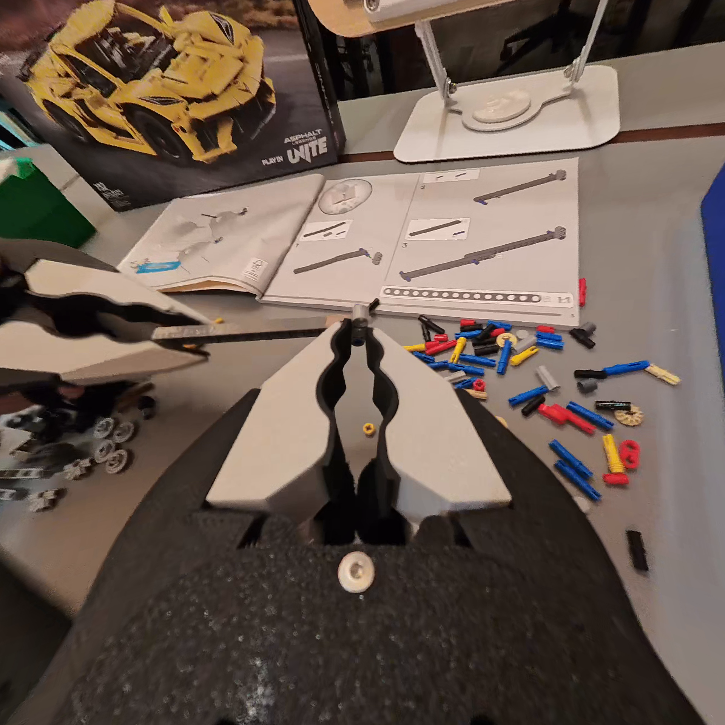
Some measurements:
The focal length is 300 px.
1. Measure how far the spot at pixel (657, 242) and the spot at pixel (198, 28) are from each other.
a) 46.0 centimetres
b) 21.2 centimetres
a
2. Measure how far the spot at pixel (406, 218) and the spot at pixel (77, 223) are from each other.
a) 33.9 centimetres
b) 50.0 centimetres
b
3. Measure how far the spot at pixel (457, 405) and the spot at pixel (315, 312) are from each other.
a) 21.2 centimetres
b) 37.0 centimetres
a
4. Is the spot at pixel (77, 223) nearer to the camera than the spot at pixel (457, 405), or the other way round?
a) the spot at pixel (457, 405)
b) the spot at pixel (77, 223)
a
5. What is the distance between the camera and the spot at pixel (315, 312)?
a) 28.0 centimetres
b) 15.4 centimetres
a
